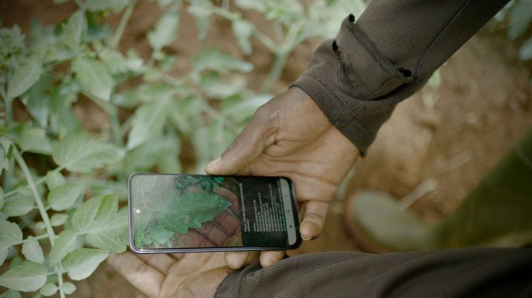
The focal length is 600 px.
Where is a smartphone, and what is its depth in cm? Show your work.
Position in the image: (210, 214)
Edge pixels: (130, 211), (297, 215)
Size in pixels = √((297 − 130)² + (215 − 211)²) = 167 px
Actual size ≈ 16.0 cm
Depth = focal length × actual size / size in pixels = 600 × 16.0 / 167 = 57.5 cm
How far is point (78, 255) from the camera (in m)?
0.486
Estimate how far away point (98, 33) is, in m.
0.631
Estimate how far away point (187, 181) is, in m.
0.582
